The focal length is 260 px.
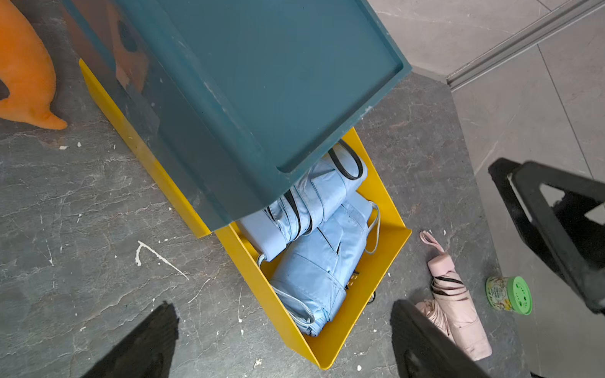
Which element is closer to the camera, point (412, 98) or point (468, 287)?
point (468, 287)

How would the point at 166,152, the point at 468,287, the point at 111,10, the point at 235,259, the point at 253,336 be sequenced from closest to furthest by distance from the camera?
1. the point at 111,10
2. the point at 166,152
3. the point at 235,259
4. the point at 253,336
5. the point at 468,287

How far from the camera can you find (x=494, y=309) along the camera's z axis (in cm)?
60.7

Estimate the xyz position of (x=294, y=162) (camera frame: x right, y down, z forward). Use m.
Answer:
(-0.005, -0.014, 0.144)

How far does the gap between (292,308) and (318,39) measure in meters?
0.212

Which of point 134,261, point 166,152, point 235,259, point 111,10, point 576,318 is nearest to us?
point 111,10

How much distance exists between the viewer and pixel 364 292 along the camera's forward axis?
27.5 cm

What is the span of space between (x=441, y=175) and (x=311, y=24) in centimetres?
55.0

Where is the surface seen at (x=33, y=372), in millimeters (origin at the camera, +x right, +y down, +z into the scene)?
(-241, 154, 221)

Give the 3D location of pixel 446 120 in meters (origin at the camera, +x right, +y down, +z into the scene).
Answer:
(0.379, -0.172, 0.703)

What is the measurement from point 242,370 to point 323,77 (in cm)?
31.7

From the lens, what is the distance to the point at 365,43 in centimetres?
20.9

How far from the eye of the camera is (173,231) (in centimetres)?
30.3

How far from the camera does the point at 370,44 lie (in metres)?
0.213

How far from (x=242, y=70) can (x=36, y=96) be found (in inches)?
10.10

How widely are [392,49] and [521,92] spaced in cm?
67.8

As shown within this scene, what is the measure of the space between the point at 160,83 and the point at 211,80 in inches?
1.38

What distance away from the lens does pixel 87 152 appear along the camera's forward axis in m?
0.273

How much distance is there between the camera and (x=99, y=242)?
0.263m

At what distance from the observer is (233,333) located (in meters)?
0.314

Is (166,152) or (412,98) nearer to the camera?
(166,152)

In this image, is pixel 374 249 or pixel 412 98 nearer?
pixel 374 249

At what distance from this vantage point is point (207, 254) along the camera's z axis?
0.318m
